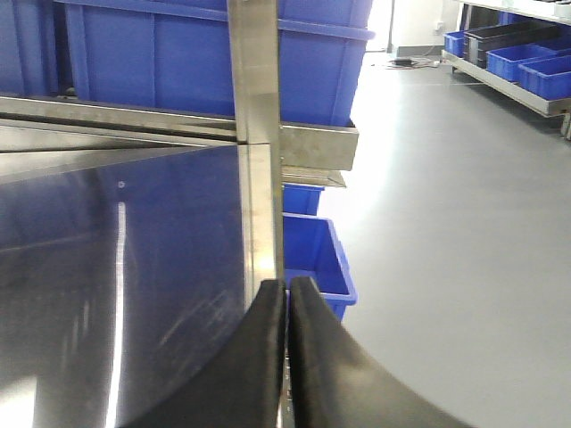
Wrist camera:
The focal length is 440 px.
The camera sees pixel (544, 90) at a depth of 2.80 meters.
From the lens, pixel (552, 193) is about 2.16 meters away.
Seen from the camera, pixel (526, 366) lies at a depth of 1.25 meters.
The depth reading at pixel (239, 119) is 0.64 meters.
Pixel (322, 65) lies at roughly 0.71 meters from the camera.
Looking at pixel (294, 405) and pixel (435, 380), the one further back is pixel (435, 380).
